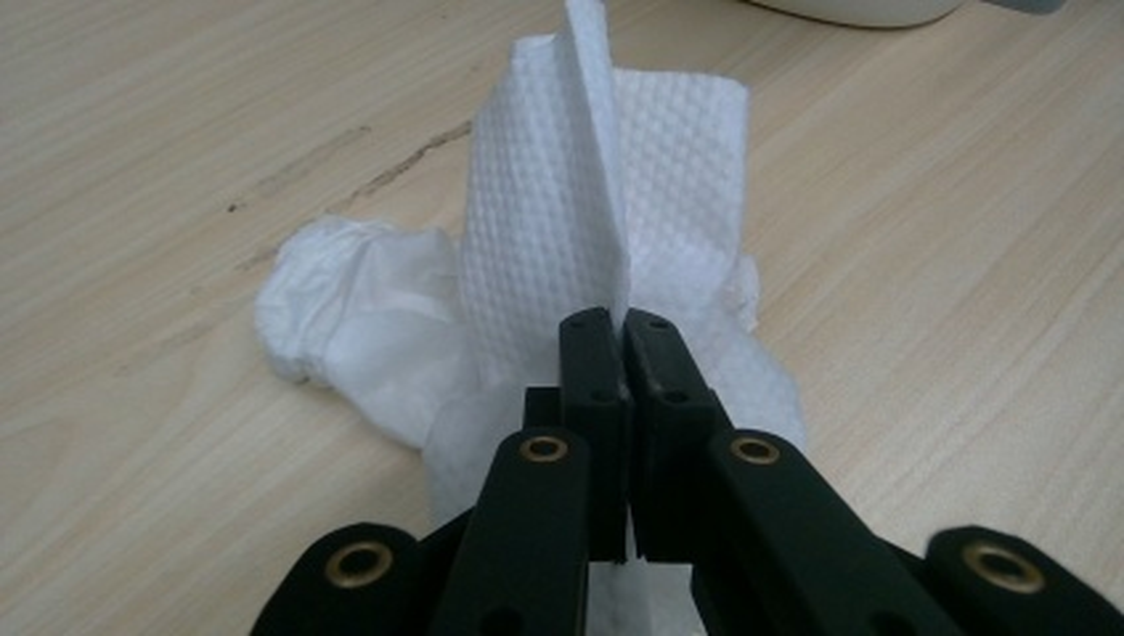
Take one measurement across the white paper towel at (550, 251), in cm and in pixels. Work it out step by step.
True span: about 12.9 cm
Edges: (258, 313), (740, 211)
Span in pixels = sqrt((740 - 258)^2 + (313 - 211)^2) = 493 px
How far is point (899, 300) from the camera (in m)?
0.177
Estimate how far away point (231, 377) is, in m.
0.168
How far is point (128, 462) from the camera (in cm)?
15.8
